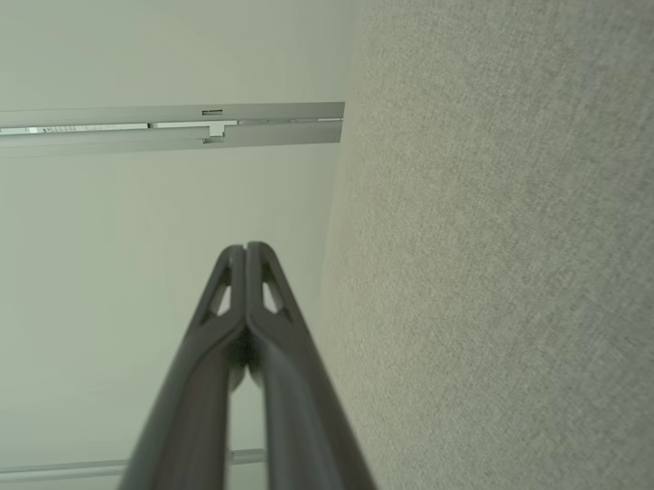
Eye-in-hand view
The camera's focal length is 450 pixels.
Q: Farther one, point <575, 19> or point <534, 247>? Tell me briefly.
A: The more distant is point <534, 247>.
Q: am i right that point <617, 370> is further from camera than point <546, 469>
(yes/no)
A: No.
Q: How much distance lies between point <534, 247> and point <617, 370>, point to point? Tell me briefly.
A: Somewhere around 53mm.
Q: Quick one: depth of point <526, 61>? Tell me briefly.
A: Around 198mm.
